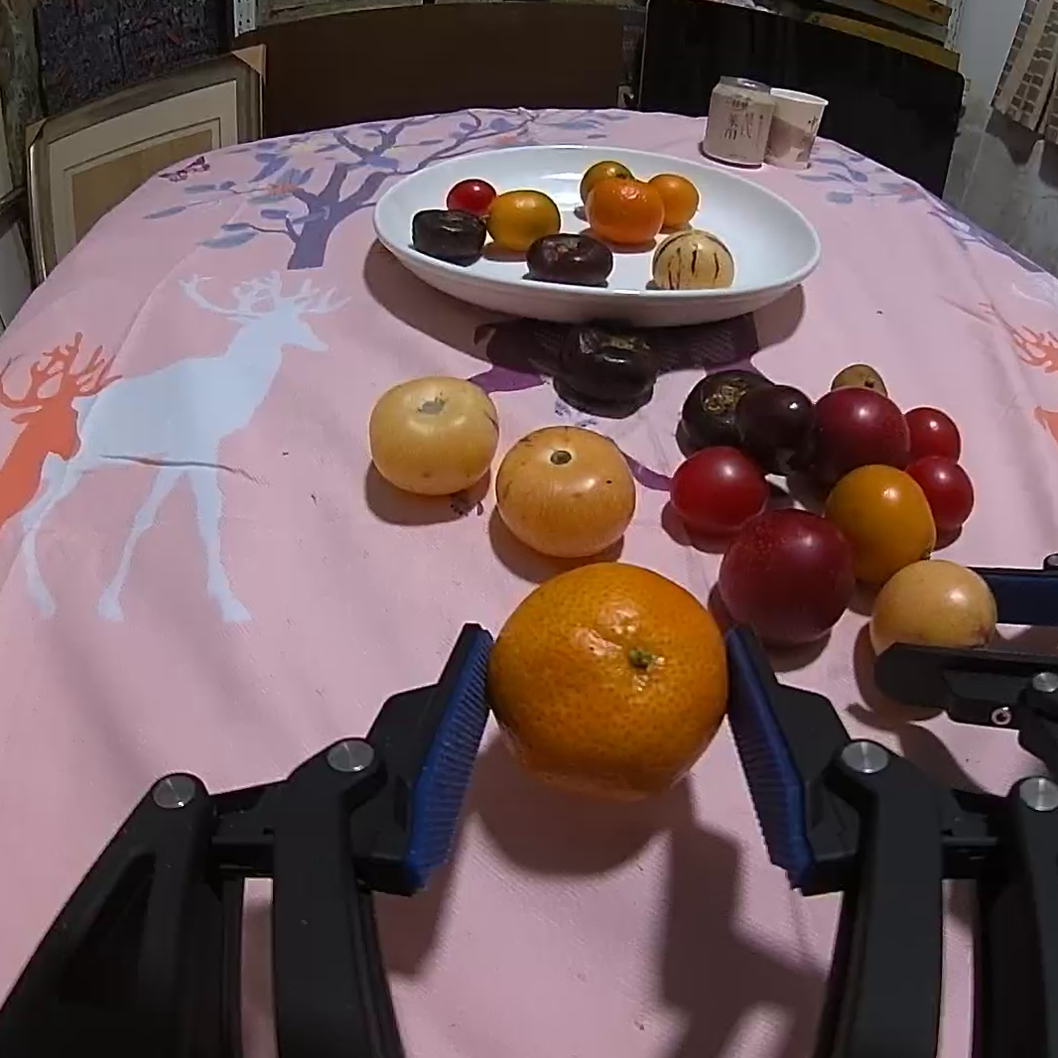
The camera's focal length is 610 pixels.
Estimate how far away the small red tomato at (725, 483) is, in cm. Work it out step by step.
Physical size ≈ 3.0 cm
Endpoints: (682, 520), (753, 461)
Size in the image = √((753 - 682)² + (520 - 461)²) = 92 px
Depth = focal length · physical size / size in the image = 610 · 3.0 / 92 = 19.9 cm
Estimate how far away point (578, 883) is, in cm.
11.8
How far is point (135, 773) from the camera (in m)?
0.113
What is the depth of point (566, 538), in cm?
17.3
